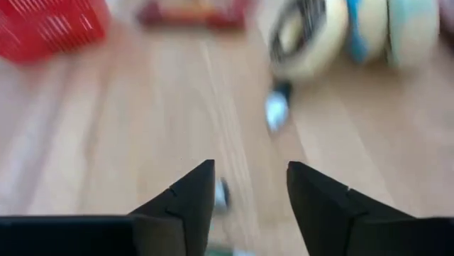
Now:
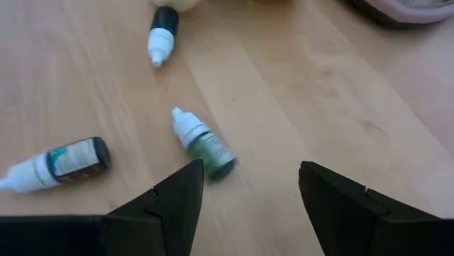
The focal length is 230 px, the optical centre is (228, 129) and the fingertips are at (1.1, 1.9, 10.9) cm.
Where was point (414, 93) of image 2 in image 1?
out of view
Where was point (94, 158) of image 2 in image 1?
[224, 202]
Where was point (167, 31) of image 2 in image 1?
[282, 102]
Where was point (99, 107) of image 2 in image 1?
[226, 158]
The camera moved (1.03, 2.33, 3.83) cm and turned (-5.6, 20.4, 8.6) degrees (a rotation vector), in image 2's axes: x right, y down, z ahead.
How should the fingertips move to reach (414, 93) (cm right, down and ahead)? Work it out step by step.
In image 1: out of view, so can't triangulate
Estimated depth ≈ 18.8 cm
Right of the camera ≈ 15.4 cm
Down from the camera ≈ -3.0 cm
Offset = (right, down, depth) − fingertips = (15.4, -3.0, 18.8) − (1.1, 1.9, 10.9) = (14.3, -4.9, 7.9) cm
Between the fingers? no
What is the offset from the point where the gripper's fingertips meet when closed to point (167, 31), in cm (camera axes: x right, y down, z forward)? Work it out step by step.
In image 1: (282, 102)
Lens distortion: small
With the camera's turn undone = (282, 102) rotated by (5.6, -20.4, -8.6) degrees = (193, 78)
Disparity in y = 78 − 31 = 47 px
Pixels from centre = 78 − 129 = -51 px
Depth = (focal length × move down − pixels from centre × move ahead) ÷ disparity = (230 × 2.33 − (-51) × 3.83) ÷ 47 = (535.9 − (-195.33)) ÷ 47 = 731.23 ÷ 47 = 15.6 cm
Right of the camera = (x − centre x) × depth ÷ focal length = (167 − 228) × 15.6 ÷ 230 = -4.1 cm
Down from the camera = (y − centre y) × depth ÷ focal length = (31 − 129) × 15.6 ÷ 230 = -6.6 cm
Offset = (right, down, depth) − fingertips = (-4.1, -6.6, 15.6) − (1.1, 1.9, 10.9) = (-5.2, -8.5, 4.7) cm
Between the fingers? no
